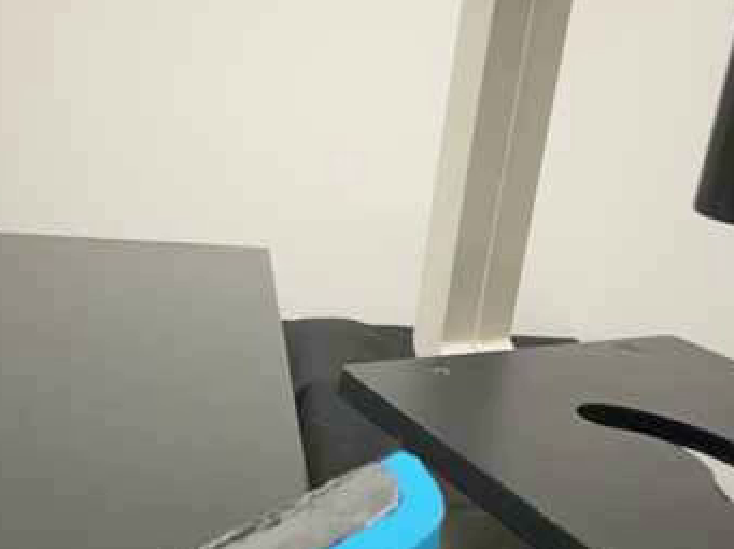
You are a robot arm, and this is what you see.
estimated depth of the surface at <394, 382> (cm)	34.7
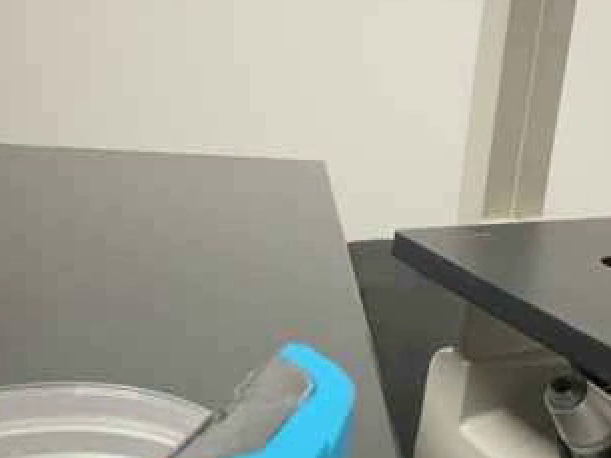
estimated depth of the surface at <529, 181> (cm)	44.0
